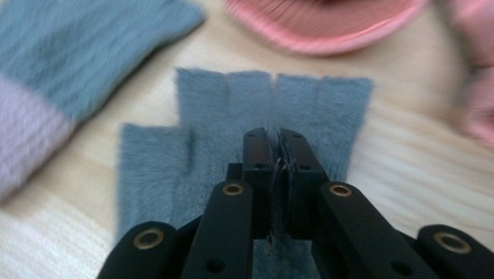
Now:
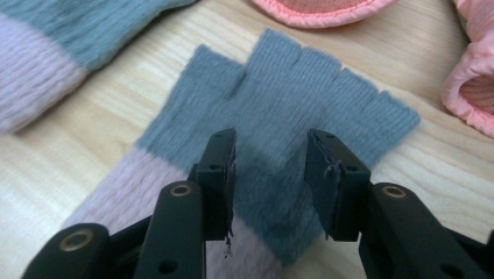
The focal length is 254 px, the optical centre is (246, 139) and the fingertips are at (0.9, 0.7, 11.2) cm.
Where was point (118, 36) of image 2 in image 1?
[110, 78]
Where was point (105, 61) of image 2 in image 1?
[96, 107]
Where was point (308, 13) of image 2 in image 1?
[314, 38]
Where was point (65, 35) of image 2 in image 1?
[49, 82]
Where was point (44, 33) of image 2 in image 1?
[24, 81]
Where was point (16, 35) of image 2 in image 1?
out of view
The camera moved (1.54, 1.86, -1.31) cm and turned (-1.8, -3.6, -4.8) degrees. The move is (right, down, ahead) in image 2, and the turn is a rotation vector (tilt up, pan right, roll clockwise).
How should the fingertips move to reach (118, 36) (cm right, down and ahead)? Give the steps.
Match in image 1: (110, 78)
Lens distortion: small
Corrected for the turn = (110, 78) rotated by (1.8, 3.6, 4.8) degrees = (135, 61)
Parallax in y = 61 − 36 = 25 px
Pixels from centre = 61 − 139 = -78 px
Depth = (focal length × move down − pixels from centre × move ahead) ÷ parallax = (254 × 1.86 − (-78) × (-1.31)) ÷ 25 = (472.44 − 102.18) ÷ 25 = 370.26 ÷ 25 = 14.8 cm
Right of the camera = (x − centre x) × depth ÷ focal length = (118 − 246) × 14.8 ÷ 254 = -7.5 cm
Down from the camera = (y − centre y) × depth ÷ focal length = (36 − 139) × 14.8 ÷ 254 = -6.0 cm
From the fingertips = (right, down, depth) − fingertips = (-7.5, -6.0, 14.8) − (0.9, 0.7, 11.2) = (-8.4, -6.7, 3.6) cm
Would closing now pinch that exact spot? no
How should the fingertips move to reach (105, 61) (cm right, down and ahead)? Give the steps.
Match in image 1: (96, 107)
Lens distortion: small
Corrected for the turn = (96, 107) rotated by (1.8, 3.6, 4.8) degrees = (119, 89)
Parallax in y = 89 − 61 = 28 px
Pixels from centre = 89 − 139 = -50 px
Depth = (focal length × move down − pixels from centre × move ahead) ÷ parallax = (254 × 1.86 − (-50) × (-1.31)) ÷ 28 = (472.44 − 65.5) ÷ 28 = 406.94 ÷ 28 = 14.5 cm
Right of the camera = (x − centre x) × depth ÷ focal length = (105 − 246) × 14.5 ÷ 254 = -8.0 cm
Down from the camera = (y − centre y) × depth ÷ focal length = (61 − 139) × 14.5 ÷ 254 = -4.5 cm
From the fingertips = (right, down, depth) − fingertips = (-8.0, -4.5, 14.5) − (0.9, 0.7, 11.2) = (-8.9, -5.2, 3.3) cm
Would closing now pinch that exact spot? no
